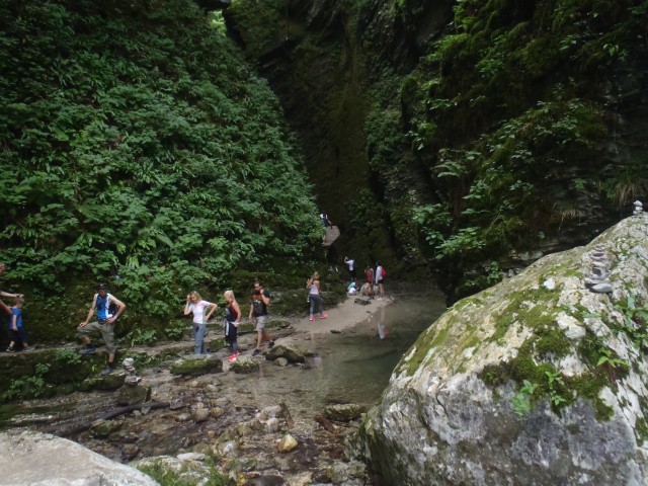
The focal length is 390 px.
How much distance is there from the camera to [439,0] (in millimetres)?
12578

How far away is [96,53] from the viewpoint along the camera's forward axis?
1511 cm

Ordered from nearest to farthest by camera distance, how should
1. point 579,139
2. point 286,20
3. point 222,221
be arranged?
point 579,139 < point 222,221 < point 286,20

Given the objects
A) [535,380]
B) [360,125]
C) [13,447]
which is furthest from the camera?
[360,125]

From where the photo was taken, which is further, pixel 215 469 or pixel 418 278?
pixel 418 278

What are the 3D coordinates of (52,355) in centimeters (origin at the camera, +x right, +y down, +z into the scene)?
(-546, 227, 790)

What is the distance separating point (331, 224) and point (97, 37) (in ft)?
43.6

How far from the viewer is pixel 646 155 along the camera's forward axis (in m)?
5.04

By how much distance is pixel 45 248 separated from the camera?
951cm

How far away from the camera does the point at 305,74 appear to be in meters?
25.0

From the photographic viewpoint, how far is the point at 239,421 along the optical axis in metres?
6.08

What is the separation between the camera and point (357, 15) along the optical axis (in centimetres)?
2158

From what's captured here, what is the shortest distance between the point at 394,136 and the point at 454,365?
53.1ft

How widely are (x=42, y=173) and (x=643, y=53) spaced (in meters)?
12.7

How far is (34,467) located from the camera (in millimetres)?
3338

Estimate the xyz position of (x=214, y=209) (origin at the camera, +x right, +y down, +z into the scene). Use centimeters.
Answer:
(-377, -116, 1350)

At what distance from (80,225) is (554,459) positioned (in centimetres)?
1114

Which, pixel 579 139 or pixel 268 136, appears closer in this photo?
pixel 579 139

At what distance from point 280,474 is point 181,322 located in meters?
6.51

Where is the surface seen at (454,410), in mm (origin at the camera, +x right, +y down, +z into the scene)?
(1072, 1381, 3244)

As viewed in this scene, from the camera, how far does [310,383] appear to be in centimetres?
764

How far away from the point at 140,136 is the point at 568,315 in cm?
1362

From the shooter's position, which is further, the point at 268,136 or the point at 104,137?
the point at 268,136
